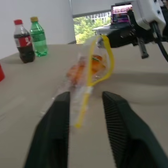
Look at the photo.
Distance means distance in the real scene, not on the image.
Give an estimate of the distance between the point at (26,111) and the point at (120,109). 22 cm
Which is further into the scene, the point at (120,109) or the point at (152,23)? It's the point at (152,23).
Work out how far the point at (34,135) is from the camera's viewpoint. It's roughly 7 cm from the lens.
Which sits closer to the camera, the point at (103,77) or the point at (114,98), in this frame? It's the point at (114,98).
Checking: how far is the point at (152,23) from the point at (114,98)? Straight line: 20 cm.
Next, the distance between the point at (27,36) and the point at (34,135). About 51 cm.
